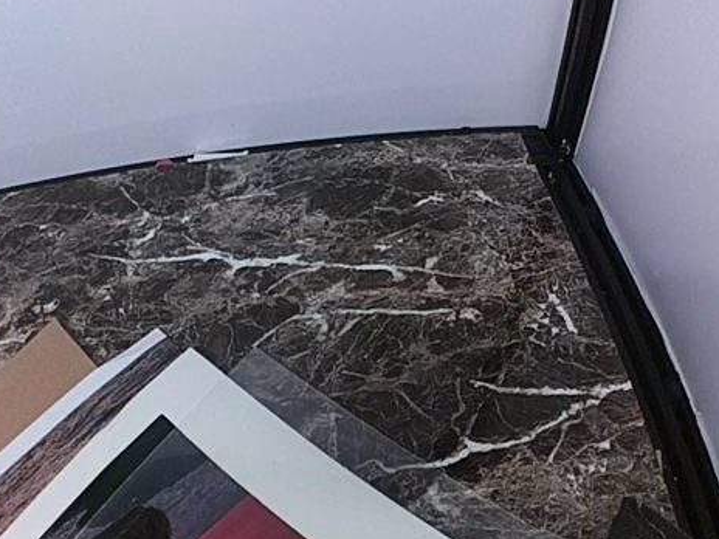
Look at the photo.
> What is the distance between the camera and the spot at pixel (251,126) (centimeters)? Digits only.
52.5
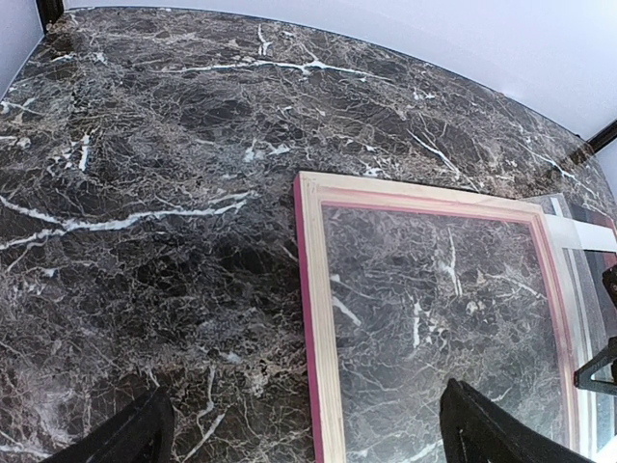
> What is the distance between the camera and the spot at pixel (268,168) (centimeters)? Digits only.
28.1
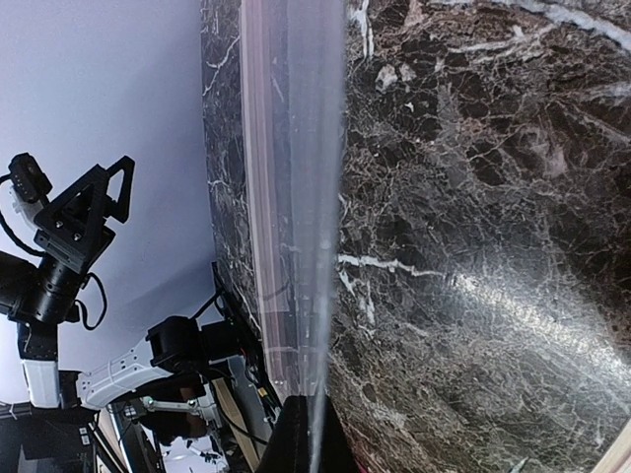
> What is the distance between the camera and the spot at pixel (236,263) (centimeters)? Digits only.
50.5
